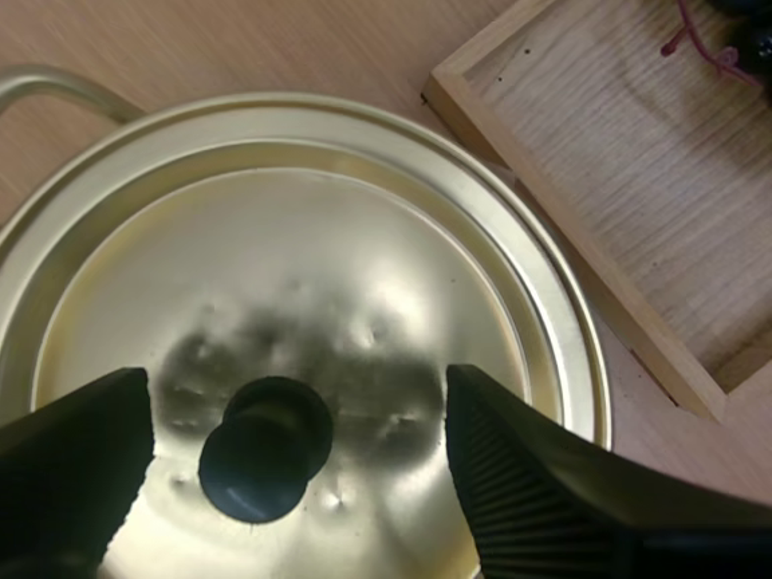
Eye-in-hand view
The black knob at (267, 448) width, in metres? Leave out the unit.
0.023
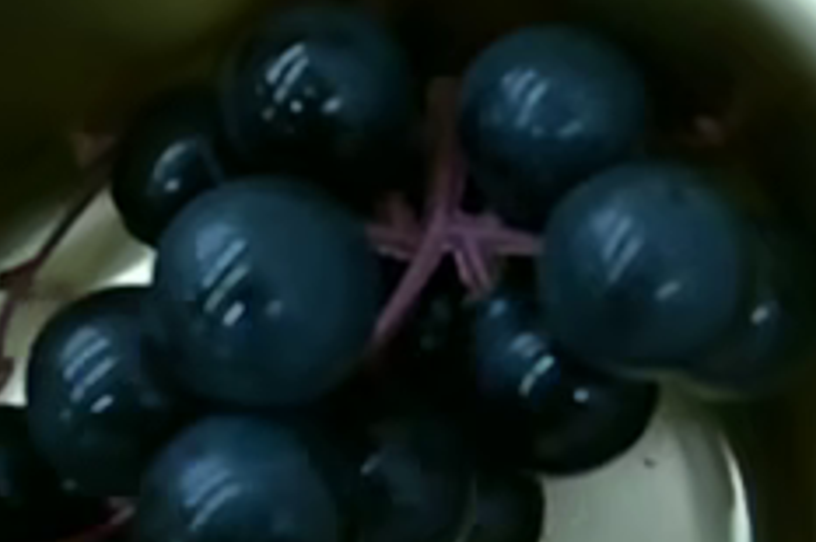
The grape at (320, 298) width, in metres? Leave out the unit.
0.021
